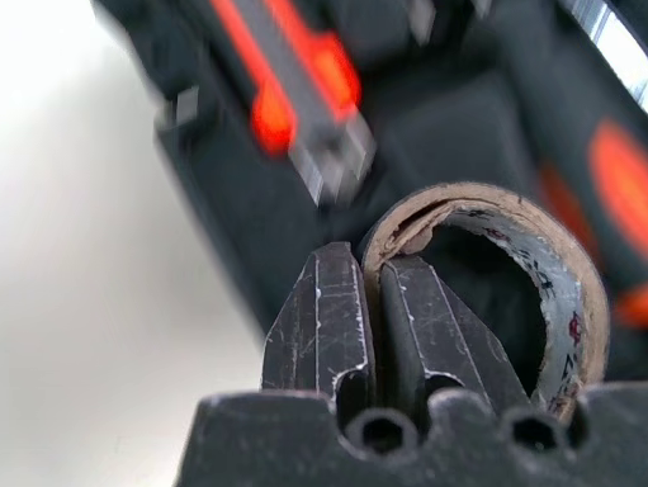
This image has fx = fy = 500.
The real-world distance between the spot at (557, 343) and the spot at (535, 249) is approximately 2.1 cm.
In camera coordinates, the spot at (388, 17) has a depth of 13.4 cm.
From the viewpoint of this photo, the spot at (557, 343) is 10.3 cm away.
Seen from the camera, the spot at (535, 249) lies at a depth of 9.8 cm.
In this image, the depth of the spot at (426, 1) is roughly 13.6 cm.
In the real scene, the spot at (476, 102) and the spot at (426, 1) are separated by 3.4 cm, point to point.
